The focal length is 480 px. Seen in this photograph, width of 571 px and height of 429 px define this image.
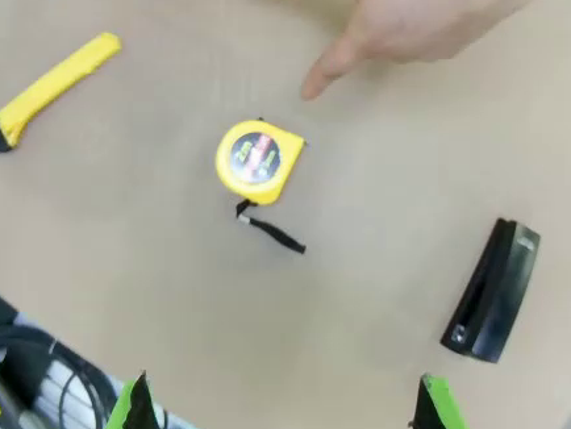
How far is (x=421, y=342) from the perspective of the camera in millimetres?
385

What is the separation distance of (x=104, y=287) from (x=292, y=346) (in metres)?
0.166

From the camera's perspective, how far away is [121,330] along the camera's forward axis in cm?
38.1

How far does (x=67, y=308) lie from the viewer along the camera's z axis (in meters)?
0.380

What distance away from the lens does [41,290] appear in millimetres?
379

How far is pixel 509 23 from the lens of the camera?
1.249 feet

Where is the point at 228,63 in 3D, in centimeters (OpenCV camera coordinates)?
(-4.7, -12.4, 37.9)

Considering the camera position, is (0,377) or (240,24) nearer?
(240,24)

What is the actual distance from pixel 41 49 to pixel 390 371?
420 mm

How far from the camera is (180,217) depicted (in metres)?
0.380

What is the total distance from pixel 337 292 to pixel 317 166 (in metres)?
0.103

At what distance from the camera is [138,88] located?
14.89 inches

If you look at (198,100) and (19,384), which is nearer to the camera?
(198,100)

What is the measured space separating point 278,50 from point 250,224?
5.69 inches

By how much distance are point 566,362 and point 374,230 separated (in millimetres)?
235

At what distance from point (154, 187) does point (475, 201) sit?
0.878 ft

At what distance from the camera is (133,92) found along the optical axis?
14.89 inches

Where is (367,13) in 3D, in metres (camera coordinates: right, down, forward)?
(0.044, -0.108, 0.241)

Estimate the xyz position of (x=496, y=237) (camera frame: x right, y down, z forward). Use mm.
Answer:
(176, 18, 373)

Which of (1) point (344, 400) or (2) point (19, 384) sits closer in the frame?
(1) point (344, 400)

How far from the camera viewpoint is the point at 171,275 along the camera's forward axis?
38.1 cm
